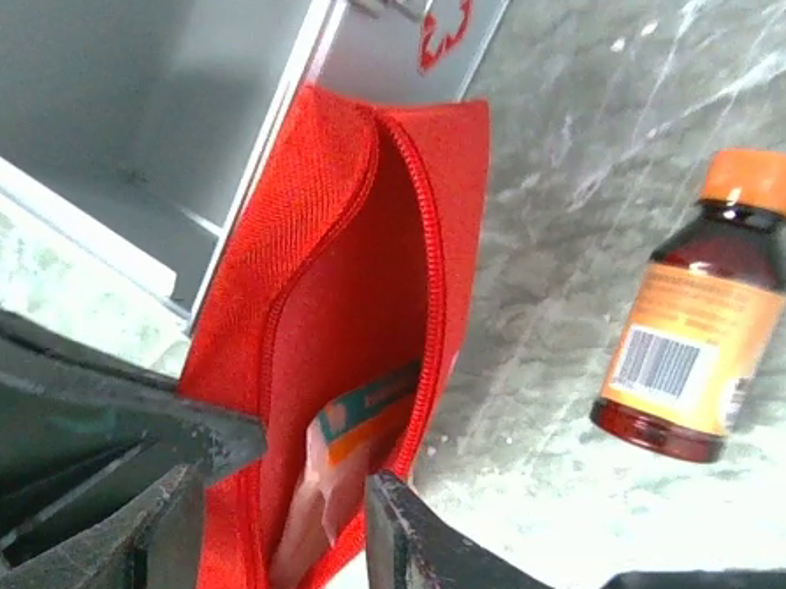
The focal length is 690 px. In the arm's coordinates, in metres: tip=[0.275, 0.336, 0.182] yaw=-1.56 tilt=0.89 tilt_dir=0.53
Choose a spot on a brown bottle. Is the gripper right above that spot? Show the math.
Brown bottle: pixel (693, 326)
Spot straight below the gripper: (514, 392)
Offset right in the picture ≈ 0.067 m
Offset up in the picture ≈ 0.030 m
Picture right, in the arm's axes = (cos(yaw), sin(yaw)) = (cos(-1.56), sin(-1.56)) = (0.011, -1.000)
Picture up, in the arm's axes = (-sin(yaw), cos(yaw)) = (1.000, 0.011)
Move = offset right × picture right + offset up × picture up = 0.067 × (0.011, -1.000) + 0.030 × (1.000, 0.011) = (0.031, -0.067) m
Target = tip + move = (0.275, 0.336) + (0.031, -0.067) = (0.306, 0.269) m
Length of the move = √(0.031² + (-0.067)²) = 0.074 m
Lined up (within 0.02 m)? 0.074 ≥ 0.02, so no
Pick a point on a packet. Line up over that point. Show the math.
Packet: pixel (354, 424)
Spot straight below the gripper: (514, 392)
Offset right in the picture ≈ -0.027 m
Offset up in the picture ≈ -0.003 m
Picture right, in the arm's axes = (cos(yaw), sin(yaw)) = (cos(-1.56), sin(-1.56)) = (0.011, -1.000)
Picture up, in the arm's axes = (-sin(yaw), cos(yaw)) = (1.000, 0.011)
Move = offset right × picture right + offset up × picture up = -0.027 × (0.011, -1.000) + (-0.003) × (1.000, 0.011) = (-0.003, 0.027) m
Target = tip + move = (0.275, 0.336) + (-0.003, 0.027) = (0.272, 0.363) m
Length of the move = √((-0.003)² + 0.027²) = 0.027 m
Lined up before the move (within 0.02 m)? 0.027 ≥ 0.02, so no
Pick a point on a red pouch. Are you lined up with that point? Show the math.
Red pouch: pixel (342, 229)
Spot straight below the gripper: (514, 392)
Offset right in the picture ≈ -0.006 m
Offset up in the picture ≈ 0.055 m
Picture right, in the arm's axes = (cos(yaw), sin(yaw)) = (cos(-1.56), sin(-1.56)) = (0.011, -1.000)
Picture up, in the arm's axes = (-sin(yaw), cos(yaw)) = (1.000, 0.011)
Move = offset right × picture right + offset up × picture up = -0.006 × (0.011, -1.000) + 0.055 × (1.000, 0.011) = (0.055, 0.007) m
Target = tip + move = (0.275, 0.336) + (0.055, 0.007) = (0.330, 0.343) m
Length of the move = √(0.055² + 0.007²) = 0.055 m
Lined up (within 0.02 m)? 0.055 ≥ 0.02, so no
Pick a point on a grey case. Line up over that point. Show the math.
Grey case: pixel (131, 106)
Spot straight below the gripper: (514, 392)
Offset right in the picture ≈ -0.191 m
Offset up in the picture ≈ 0.135 m
Picture right, in the arm's axes = (cos(yaw), sin(yaw)) = (cos(-1.56), sin(-1.56)) = (0.011, -1.000)
Picture up, in the arm's axes = (-sin(yaw), cos(yaw)) = (1.000, 0.011)
Move = offset right × picture right + offset up × picture up = -0.191 × (0.011, -1.000) + 0.135 × (1.000, 0.011) = (0.133, 0.192) m
Target = tip + move = (0.275, 0.336) + (0.133, 0.192) = (0.408, 0.528) m
Length of the move = √(0.133² + 0.192²) = 0.234 m
Lined up before the move (within 0.02 m)? 0.234 ≥ 0.02, so no
